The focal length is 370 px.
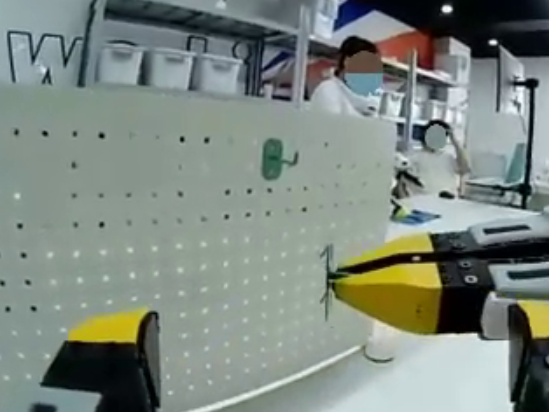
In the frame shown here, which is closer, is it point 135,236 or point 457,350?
point 135,236

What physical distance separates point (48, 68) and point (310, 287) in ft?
8.191

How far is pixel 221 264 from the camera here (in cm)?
38.7

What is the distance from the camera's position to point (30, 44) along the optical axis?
1958 millimetres

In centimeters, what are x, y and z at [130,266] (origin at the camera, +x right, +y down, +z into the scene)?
(-13.6, 6.0, 32.9)

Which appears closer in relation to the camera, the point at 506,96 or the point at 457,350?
the point at 457,350

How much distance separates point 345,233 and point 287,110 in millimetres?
188

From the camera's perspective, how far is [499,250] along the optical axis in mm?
151

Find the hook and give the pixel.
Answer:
(329, 273)

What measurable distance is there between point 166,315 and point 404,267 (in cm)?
28.2

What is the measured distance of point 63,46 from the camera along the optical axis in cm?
210.5

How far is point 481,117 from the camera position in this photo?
474.8cm

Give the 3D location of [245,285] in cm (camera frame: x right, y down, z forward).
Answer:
(-3.4, 9.0, 41.2)

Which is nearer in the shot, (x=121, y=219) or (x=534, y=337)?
(x=534, y=337)

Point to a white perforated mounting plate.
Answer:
(74, 234)

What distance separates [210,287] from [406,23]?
4.833 meters

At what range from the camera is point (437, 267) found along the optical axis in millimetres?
146

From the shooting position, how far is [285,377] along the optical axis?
1.592 ft

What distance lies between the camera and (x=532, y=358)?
0.070m
